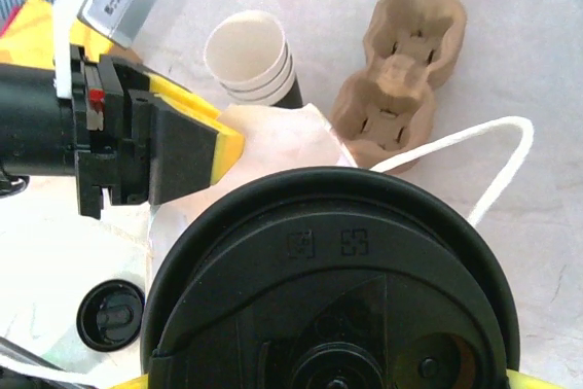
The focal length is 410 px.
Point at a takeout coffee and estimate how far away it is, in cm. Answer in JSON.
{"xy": [334, 354], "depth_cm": 7.3}
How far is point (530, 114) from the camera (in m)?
0.485
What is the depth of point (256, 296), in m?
0.075
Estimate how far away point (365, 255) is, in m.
0.075
